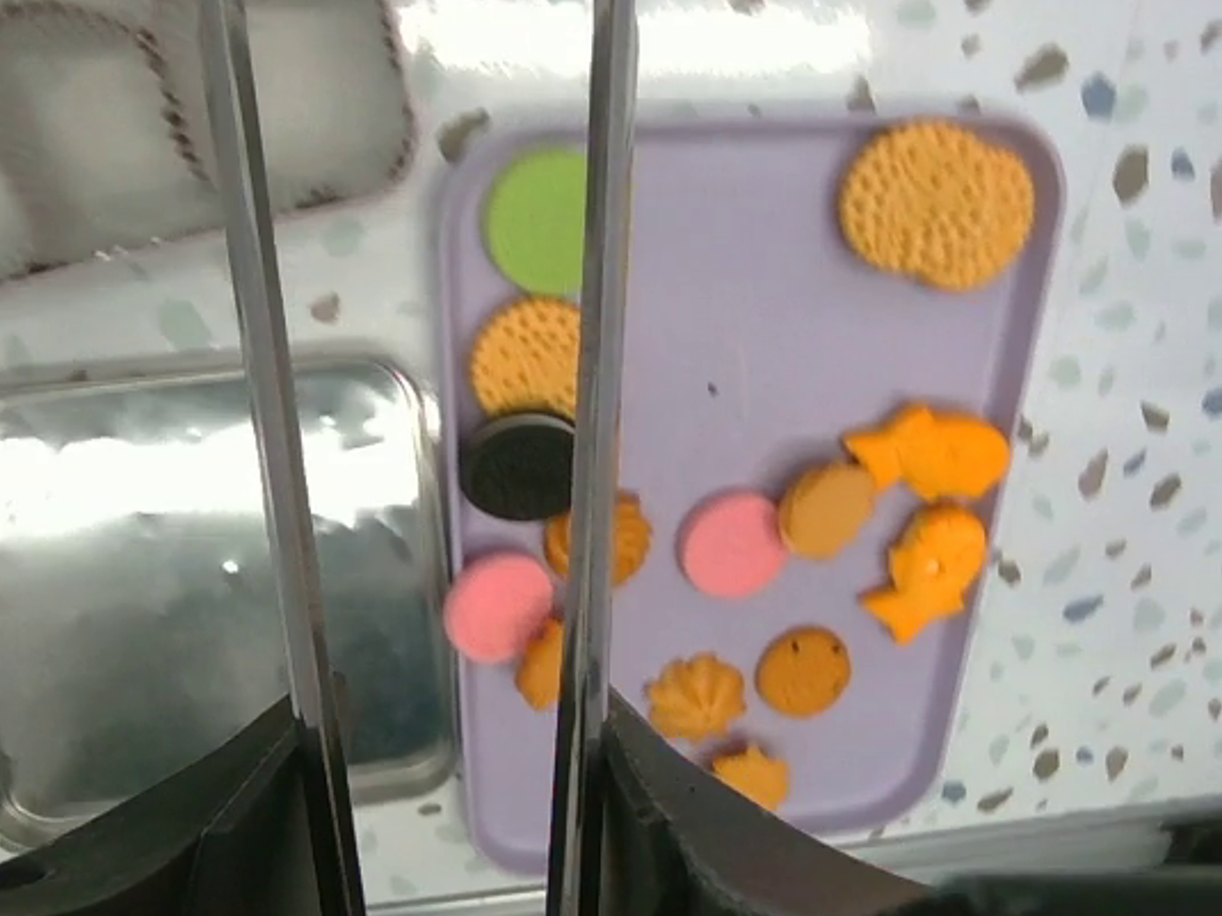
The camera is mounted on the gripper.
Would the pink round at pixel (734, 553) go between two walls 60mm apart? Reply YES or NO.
YES.
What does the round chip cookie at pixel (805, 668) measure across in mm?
41mm.
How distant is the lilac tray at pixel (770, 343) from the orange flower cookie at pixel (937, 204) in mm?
68mm.
